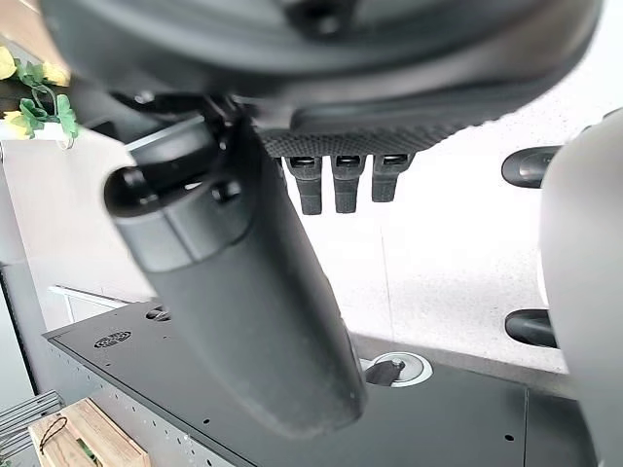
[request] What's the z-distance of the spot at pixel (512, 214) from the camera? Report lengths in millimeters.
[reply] 514
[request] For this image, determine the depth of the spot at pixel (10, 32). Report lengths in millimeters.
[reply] 340
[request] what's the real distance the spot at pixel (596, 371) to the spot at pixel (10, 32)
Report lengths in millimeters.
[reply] 596
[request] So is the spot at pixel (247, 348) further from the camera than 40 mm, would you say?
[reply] yes
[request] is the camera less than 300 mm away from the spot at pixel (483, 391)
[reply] no
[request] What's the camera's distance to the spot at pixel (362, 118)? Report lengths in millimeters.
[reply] 61
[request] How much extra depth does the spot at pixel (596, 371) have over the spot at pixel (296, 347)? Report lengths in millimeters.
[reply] 38
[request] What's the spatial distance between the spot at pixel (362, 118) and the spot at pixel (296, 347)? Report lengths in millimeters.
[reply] 53
